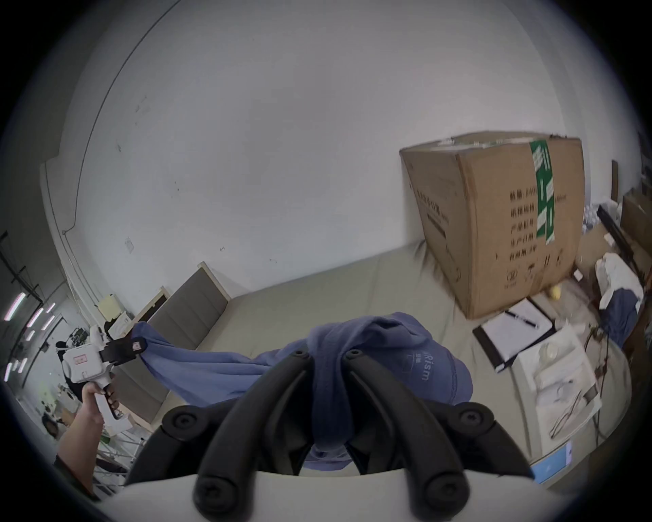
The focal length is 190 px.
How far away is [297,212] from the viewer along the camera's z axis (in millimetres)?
1045

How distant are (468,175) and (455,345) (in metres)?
0.459

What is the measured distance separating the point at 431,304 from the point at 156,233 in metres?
2.049

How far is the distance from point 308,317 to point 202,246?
100.9 cm

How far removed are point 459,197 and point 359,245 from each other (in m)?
0.733

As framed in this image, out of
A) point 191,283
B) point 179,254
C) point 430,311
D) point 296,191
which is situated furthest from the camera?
point 179,254

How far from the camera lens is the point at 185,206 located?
111.6 centimetres

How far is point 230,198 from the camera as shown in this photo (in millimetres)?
1050

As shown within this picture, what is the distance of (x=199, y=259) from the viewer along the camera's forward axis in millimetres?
1340

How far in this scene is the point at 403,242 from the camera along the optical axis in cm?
103.5

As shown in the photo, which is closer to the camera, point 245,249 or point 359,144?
point 359,144

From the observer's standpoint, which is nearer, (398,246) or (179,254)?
(398,246)

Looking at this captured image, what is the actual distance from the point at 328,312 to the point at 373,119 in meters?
0.924

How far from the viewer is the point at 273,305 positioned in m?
1.096

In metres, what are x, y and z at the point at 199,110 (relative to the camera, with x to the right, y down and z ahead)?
(-0.762, -0.907, 0.762)

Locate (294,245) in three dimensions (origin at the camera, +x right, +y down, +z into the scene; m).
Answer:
(-0.188, -0.095, 1.153)

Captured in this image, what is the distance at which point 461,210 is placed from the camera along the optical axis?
0.381 metres

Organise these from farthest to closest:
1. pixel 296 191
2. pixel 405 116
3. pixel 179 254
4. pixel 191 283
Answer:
pixel 179 254 → pixel 191 283 → pixel 296 191 → pixel 405 116

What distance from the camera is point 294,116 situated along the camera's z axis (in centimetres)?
77.2

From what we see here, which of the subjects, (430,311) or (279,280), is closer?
(430,311)

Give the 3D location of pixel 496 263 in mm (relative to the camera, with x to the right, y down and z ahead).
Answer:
(451, 7, 380)

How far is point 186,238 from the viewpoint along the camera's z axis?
1.252m

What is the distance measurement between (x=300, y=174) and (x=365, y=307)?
28.42 inches
